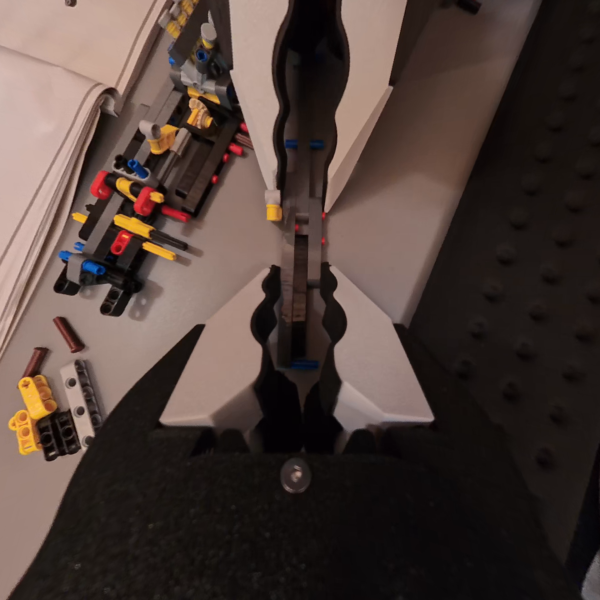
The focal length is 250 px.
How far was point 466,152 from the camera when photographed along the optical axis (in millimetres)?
163

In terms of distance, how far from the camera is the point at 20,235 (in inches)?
5.78

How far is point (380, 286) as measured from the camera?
0.152 m

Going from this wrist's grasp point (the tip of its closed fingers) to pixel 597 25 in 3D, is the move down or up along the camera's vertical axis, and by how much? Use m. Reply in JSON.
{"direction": "up", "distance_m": 0.151}

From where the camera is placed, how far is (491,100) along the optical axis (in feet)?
0.552

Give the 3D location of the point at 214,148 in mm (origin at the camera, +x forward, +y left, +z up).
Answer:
(155, 52, 93)

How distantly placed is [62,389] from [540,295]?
0.869 feet

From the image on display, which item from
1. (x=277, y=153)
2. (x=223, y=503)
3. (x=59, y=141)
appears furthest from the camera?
(x=59, y=141)

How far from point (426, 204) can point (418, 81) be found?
0.089 metres

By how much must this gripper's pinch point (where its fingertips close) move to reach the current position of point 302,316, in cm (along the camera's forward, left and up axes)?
(-0.8, -0.1, -2.4)

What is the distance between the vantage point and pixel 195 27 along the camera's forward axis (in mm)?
142

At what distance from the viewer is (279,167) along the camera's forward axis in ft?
0.440

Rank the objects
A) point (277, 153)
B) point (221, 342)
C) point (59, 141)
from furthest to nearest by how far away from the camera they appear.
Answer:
point (59, 141), point (277, 153), point (221, 342)

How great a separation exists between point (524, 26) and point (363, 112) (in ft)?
0.576

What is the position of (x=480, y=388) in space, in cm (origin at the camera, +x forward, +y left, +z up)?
(12.3, -8.8, -4.3)

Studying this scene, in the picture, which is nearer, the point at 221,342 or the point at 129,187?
the point at 221,342

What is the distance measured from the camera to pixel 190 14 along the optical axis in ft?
0.455

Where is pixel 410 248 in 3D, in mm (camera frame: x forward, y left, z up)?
(155, -68, 32)

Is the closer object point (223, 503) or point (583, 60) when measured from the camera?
point (223, 503)

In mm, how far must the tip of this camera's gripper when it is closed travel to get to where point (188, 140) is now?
111

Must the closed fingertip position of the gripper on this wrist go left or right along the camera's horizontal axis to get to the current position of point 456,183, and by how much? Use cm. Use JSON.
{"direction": "right", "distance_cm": 9.9}

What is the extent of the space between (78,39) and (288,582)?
0.294 metres

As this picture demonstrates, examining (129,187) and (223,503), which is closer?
(223,503)

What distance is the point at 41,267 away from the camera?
0.503ft

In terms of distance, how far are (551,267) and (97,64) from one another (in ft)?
0.993

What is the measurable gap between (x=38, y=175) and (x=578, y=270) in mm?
307

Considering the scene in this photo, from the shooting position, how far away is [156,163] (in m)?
0.159
